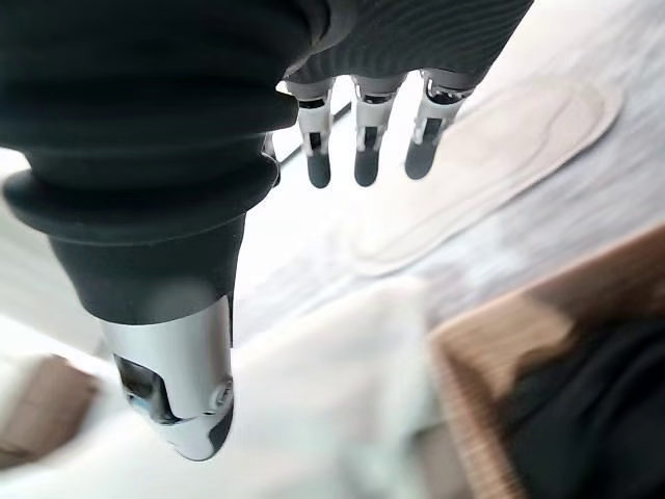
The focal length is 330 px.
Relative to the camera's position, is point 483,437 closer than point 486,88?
Yes

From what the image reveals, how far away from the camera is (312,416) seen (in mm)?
292

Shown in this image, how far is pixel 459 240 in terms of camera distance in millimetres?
744

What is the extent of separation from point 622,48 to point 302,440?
1.075 metres

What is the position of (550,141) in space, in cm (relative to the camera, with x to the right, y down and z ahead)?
(51.7, -27.4, 73.7)

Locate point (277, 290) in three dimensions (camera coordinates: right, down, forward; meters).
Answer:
(-0.144, 0.092, 1.158)

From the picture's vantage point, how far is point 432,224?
32.89 inches

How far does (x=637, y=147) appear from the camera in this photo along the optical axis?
59.7 cm

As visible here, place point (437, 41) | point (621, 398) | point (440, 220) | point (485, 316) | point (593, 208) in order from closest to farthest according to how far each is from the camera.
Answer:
point (437, 41), point (621, 398), point (485, 316), point (593, 208), point (440, 220)

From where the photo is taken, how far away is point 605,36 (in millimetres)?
802

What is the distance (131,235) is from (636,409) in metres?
0.346

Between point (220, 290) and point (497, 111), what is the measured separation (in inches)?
42.89

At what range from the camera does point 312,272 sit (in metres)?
1.076

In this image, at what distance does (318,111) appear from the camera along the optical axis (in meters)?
0.125

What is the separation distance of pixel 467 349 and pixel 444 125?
30.9cm

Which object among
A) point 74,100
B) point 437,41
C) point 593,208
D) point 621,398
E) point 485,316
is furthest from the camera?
point 593,208

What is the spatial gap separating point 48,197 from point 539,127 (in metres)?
0.983

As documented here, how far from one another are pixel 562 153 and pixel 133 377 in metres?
0.878

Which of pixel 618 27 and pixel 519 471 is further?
pixel 618 27

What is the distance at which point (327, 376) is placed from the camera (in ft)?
1.070

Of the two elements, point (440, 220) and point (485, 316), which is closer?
point (485, 316)

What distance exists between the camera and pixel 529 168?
2.410 ft

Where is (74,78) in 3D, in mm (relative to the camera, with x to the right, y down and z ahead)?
(-30, -23, 40)
